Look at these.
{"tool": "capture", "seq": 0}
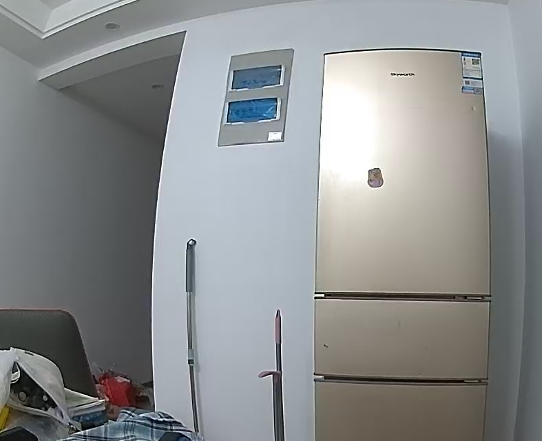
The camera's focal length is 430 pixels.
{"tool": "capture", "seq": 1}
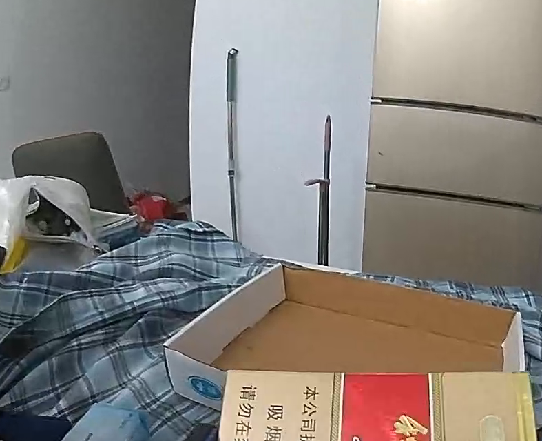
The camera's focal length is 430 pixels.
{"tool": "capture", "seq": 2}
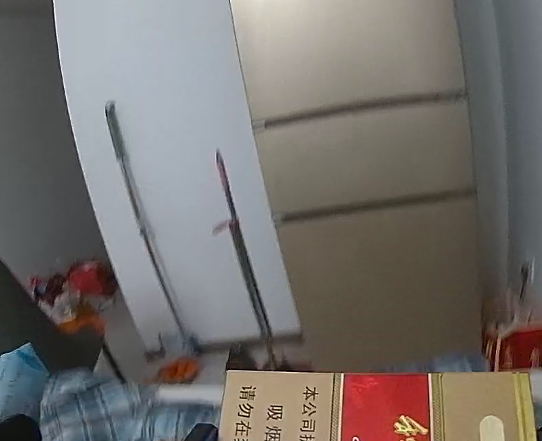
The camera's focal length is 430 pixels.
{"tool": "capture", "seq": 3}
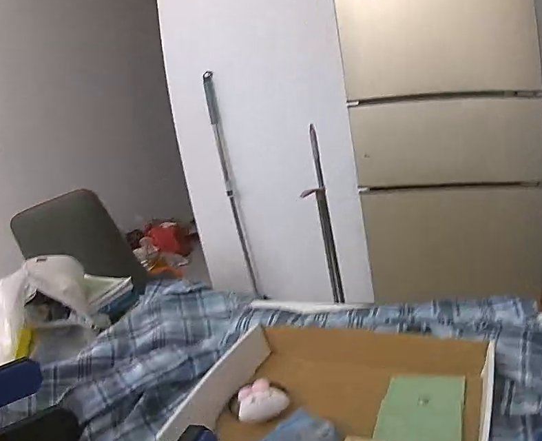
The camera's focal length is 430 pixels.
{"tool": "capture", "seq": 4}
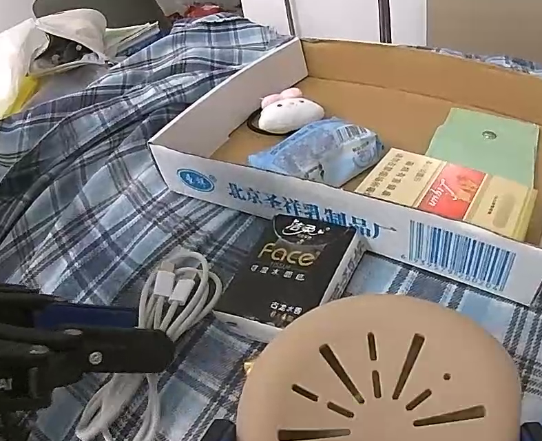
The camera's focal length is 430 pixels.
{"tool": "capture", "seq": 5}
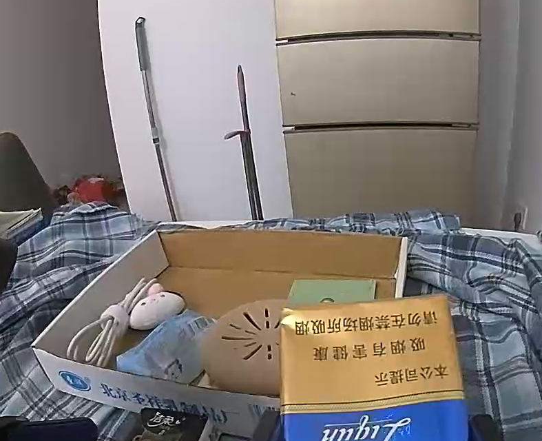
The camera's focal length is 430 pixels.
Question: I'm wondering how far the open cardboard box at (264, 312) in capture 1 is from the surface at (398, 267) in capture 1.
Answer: 2.9 feet

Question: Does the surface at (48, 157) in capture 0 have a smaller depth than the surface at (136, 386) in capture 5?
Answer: no

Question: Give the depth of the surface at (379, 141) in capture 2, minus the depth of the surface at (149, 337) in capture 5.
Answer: 2.4 feet

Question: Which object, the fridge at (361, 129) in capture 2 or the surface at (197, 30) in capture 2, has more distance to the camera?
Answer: the surface at (197, 30) in capture 2

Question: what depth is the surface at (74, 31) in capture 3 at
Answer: 9.2 feet

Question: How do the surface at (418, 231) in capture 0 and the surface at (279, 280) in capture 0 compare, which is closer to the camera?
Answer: the surface at (418, 231) in capture 0

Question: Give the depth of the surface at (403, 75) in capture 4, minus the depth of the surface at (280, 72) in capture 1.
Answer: -4.6 feet

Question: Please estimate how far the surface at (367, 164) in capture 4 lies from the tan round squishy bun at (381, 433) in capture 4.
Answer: 0.6 feet

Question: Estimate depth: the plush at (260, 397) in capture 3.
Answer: 1.1 feet

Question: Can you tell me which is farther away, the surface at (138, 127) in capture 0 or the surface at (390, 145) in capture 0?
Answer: the surface at (138, 127) in capture 0

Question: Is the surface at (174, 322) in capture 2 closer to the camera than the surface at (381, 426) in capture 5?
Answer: no

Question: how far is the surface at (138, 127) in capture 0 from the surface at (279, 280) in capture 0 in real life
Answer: 8.8 feet

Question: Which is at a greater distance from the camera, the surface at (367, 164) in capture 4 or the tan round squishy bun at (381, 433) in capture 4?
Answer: the surface at (367, 164) in capture 4

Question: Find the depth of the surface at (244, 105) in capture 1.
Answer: 6.0 feet

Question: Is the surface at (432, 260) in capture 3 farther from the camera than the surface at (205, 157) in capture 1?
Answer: no

